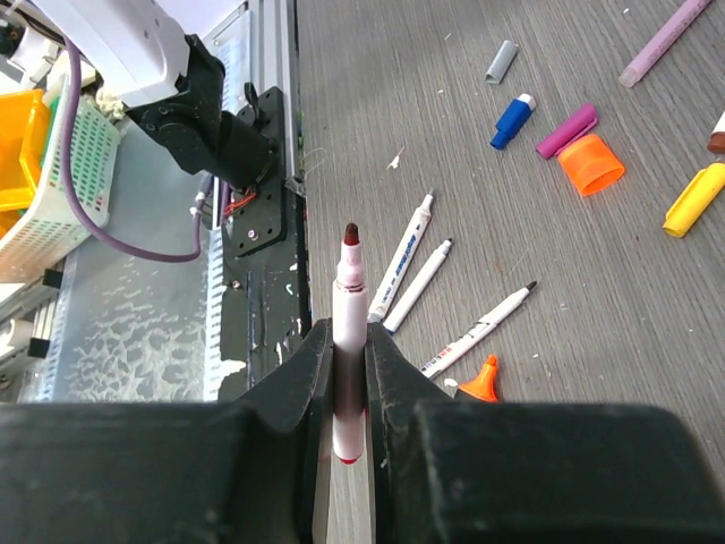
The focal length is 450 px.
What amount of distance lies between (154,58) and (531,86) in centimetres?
27.8

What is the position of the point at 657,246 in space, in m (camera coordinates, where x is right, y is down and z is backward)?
(0.168, -0.017, -0.246)

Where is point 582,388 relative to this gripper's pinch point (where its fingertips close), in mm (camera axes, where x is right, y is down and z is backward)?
(129, 44, -98)

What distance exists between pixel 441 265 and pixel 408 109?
0.15m

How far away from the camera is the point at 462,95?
357 millimetres

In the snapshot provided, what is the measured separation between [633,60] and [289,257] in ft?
0.99

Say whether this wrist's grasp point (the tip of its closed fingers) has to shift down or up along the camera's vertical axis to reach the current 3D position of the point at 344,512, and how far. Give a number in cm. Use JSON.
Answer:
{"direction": "down", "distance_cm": 14.7}

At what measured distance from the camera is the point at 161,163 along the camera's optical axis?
634 millimetres

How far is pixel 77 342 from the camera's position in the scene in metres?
0.62

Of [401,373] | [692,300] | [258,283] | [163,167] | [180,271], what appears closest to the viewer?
[401,373]

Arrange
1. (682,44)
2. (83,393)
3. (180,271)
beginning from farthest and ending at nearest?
(83,393), (180,271), (682,44)

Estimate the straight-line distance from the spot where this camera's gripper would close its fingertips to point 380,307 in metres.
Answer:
0.19

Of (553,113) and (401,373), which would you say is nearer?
(401,373)

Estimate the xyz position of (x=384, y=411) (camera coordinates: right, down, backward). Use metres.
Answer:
(0.005, 0.022, -0.074)

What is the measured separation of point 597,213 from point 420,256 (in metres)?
0.12

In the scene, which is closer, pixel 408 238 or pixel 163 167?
pixel 408 238

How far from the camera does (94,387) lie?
0.56m

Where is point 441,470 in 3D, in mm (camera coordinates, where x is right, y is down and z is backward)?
(6, 14, -32)

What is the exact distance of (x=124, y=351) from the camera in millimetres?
539

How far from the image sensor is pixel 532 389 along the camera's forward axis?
0.861 feet

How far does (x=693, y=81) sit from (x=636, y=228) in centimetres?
9.5

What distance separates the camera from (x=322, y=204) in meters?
0.42

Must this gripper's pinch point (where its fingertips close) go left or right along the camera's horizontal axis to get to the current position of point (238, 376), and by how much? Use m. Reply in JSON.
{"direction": "left", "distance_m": 0.106}

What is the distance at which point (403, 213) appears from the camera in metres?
0.36

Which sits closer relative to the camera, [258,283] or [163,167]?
[258,283]

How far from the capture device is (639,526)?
0.094 feet

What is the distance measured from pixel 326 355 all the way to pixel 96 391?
55.8cm
